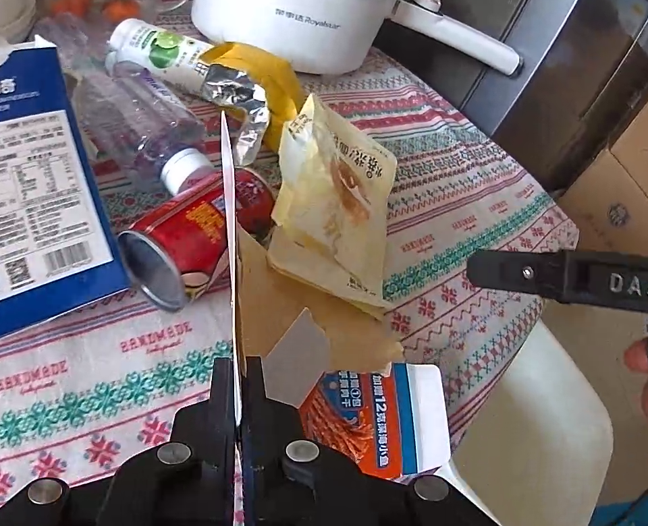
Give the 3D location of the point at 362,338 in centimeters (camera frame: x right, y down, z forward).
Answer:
(2.3, 4.3, 23.5)

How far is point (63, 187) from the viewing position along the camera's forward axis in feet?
0.57

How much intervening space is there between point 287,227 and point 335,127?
0.11m

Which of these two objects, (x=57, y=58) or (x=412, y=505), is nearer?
(x=412, y=505)

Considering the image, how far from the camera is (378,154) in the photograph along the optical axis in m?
0.32

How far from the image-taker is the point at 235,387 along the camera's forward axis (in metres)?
0.10

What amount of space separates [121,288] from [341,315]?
0.400 feet

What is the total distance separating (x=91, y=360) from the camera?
0.588 ft

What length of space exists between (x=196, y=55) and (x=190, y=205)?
0.581 feet

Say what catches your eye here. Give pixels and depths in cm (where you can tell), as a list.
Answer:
- red can [194, 235]: 19.2 cm
- clear bottle [143, 127]
- pale yellow snack pouch [335, 194]: 25.9 cm
- blue box [15, 174]: 15.7 cm
- white pot [298, 2]: 32.6 cm

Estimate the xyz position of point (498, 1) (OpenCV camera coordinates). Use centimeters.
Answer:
(28.1, -37.8, 48.9)

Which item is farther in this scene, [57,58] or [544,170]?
[544,170]

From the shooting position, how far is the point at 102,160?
25.3 centimetres

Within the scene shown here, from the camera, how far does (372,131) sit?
394mm

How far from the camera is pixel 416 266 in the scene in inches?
12.18

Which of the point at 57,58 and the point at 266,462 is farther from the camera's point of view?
the point at 57,58

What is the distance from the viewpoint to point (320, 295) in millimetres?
230

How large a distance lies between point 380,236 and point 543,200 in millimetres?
262
